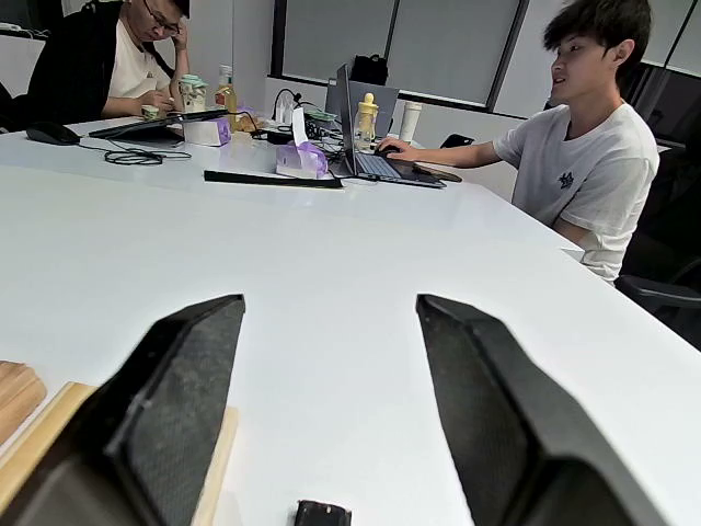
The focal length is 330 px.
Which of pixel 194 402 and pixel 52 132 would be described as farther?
pixel 52 132

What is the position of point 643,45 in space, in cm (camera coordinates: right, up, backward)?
(64.5, 51.0, -69.9)

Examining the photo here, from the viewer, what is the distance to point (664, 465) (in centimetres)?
19.6

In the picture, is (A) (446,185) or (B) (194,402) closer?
(B) (194,402)

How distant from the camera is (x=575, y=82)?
2.474ft

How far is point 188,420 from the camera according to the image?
0.067 meters

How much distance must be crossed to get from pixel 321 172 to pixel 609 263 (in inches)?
27.24

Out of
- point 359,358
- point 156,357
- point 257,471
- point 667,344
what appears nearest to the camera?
point 156,357

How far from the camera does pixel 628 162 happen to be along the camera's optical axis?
0.712 m

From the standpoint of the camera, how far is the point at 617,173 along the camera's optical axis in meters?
0.724

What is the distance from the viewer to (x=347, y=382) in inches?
8.33

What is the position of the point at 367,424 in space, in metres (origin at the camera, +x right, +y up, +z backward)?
(0.013, -0.081, -0.188)

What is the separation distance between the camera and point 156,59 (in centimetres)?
115.4

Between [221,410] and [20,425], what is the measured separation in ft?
0.489

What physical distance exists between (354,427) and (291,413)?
3.6 cm

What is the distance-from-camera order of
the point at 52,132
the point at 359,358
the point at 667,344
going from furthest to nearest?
the point at 52,132 → the point at 667,344 → the point at 359,358

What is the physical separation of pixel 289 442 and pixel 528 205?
912mm

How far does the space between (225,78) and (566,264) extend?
102.3 centimetres

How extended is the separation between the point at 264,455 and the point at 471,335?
0.143m

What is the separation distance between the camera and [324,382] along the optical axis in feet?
0.687

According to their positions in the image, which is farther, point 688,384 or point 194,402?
point 688,384

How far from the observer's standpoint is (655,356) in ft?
0.966

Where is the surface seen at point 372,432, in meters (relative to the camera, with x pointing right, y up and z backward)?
(0.016, -0.083, -0.185)
